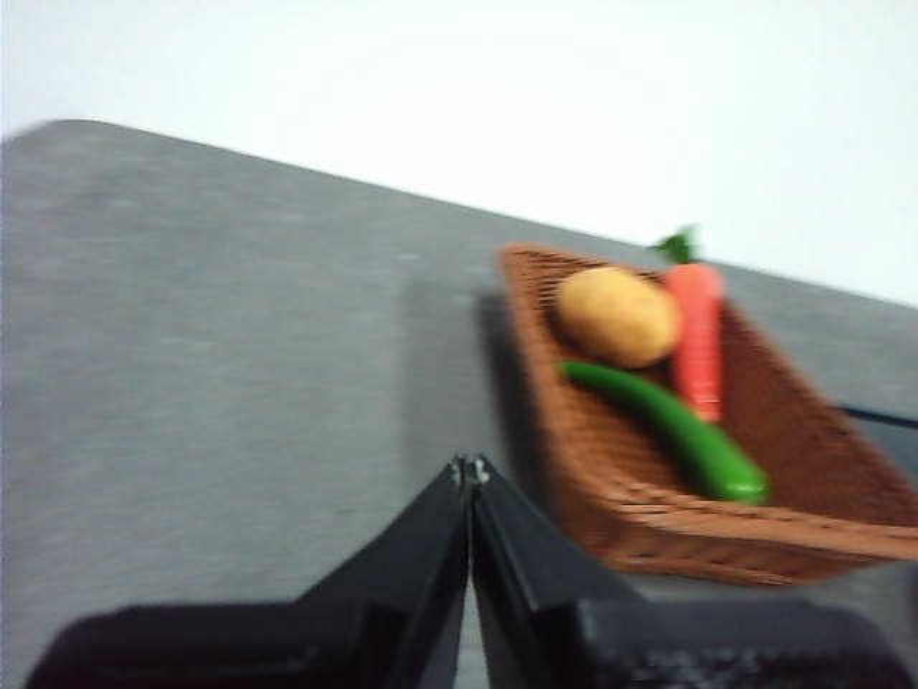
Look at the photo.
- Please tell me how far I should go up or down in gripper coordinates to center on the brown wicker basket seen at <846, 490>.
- Down by 12.2 centimetres
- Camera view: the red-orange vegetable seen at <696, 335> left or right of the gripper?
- Right
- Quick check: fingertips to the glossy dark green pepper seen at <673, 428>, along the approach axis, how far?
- 22.2 centimetres
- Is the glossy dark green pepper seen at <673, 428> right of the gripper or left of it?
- Right
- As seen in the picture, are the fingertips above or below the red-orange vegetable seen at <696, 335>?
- Below
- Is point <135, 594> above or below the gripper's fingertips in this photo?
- Below
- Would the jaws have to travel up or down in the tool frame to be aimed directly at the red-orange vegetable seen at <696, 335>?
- Down
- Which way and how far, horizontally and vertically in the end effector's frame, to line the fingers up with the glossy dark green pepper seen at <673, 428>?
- Right by 11.8 centimetres; down by 10.6 centimetres
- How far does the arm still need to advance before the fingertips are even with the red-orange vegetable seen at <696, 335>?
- 31.8 centimetres
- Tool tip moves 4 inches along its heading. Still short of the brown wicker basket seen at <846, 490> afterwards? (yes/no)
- Yes
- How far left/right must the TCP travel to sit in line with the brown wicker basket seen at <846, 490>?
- Right by 20.0 centimetres
